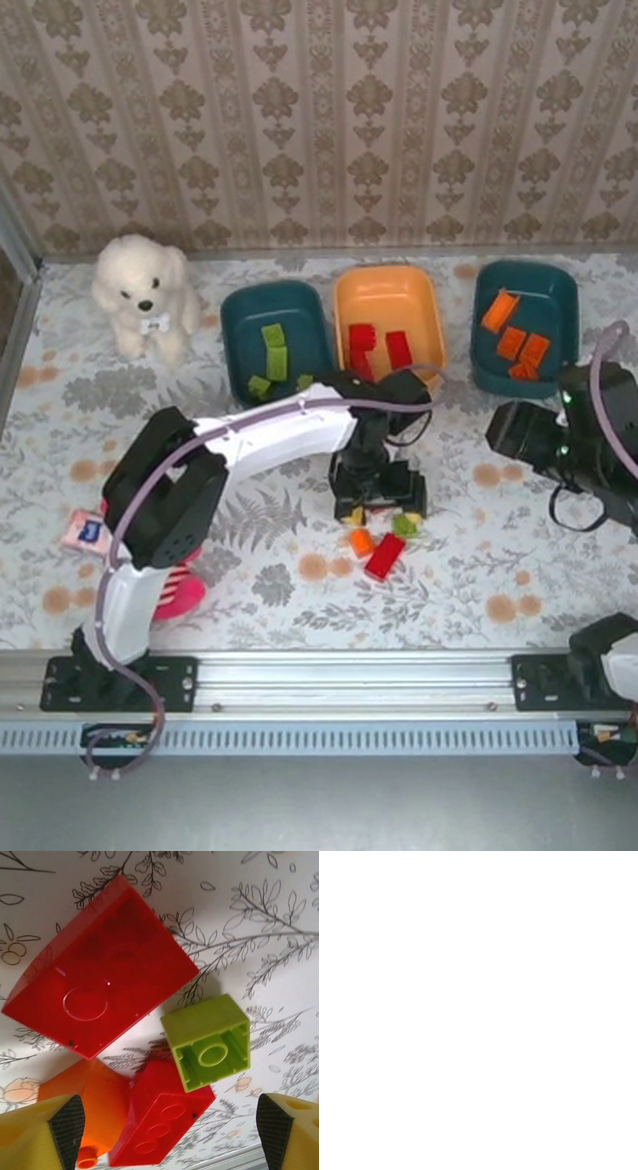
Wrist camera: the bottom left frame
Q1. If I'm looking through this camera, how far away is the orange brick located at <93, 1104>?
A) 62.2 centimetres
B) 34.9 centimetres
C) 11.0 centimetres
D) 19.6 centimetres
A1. C

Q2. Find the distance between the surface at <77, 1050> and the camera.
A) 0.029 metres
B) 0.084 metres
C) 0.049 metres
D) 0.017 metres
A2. B

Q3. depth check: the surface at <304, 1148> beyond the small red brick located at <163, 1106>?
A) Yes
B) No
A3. B

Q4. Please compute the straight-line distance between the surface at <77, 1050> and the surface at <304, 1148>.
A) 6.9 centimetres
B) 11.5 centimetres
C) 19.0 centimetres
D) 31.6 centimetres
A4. A

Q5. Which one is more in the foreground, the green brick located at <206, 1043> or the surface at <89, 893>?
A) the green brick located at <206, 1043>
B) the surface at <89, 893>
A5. B

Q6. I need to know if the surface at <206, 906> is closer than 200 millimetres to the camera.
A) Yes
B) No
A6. A

